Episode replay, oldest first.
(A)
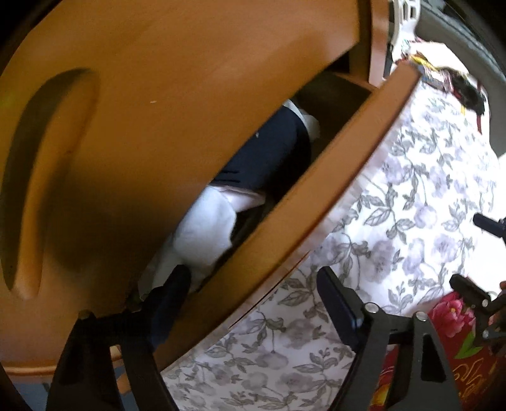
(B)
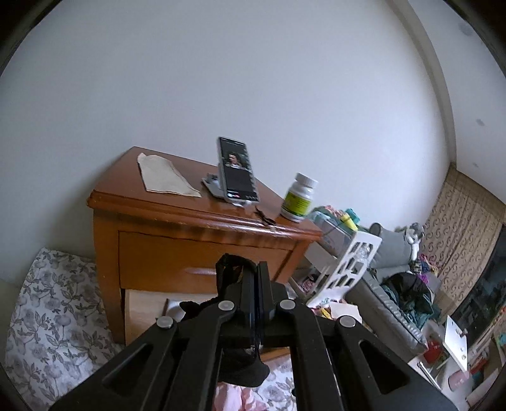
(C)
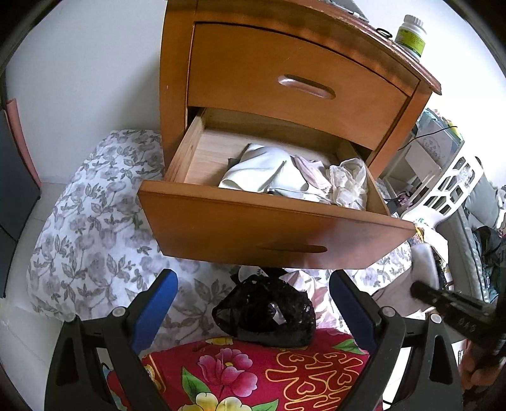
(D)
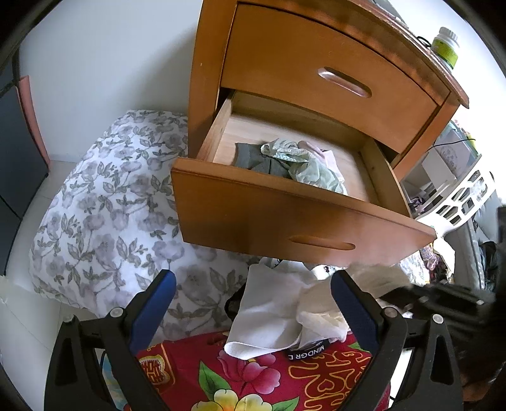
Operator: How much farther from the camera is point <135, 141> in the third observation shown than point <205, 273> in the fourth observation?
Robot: 22cm
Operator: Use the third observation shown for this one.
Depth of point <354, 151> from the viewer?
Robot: ~38cm
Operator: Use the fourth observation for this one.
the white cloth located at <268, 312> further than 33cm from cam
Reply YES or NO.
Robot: NO
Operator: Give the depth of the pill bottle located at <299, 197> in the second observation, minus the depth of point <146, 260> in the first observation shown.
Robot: 29cm
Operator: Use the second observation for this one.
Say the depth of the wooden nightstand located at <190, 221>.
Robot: ~26cm
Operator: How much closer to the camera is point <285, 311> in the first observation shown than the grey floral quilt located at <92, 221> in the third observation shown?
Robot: 6cm
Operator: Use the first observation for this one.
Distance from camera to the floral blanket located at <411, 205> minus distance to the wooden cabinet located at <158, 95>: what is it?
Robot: ~22cm
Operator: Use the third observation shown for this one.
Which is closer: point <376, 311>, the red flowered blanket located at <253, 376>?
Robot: point <376, 311>
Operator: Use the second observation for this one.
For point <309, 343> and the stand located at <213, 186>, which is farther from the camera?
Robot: the stand located at <213, 186>
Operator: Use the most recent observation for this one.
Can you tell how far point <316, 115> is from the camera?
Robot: ~38cm
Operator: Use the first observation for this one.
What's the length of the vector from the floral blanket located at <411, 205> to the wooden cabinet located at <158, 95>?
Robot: ~39cm
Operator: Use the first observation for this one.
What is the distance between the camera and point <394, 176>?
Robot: ~29cm
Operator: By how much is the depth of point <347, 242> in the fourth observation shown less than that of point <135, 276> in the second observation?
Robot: 6cm
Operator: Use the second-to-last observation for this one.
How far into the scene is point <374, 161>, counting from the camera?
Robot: ~34cm
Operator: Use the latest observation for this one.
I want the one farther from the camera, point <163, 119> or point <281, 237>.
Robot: point <163, 119>
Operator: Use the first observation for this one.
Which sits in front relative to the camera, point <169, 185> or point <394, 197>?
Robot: point <169, 185>
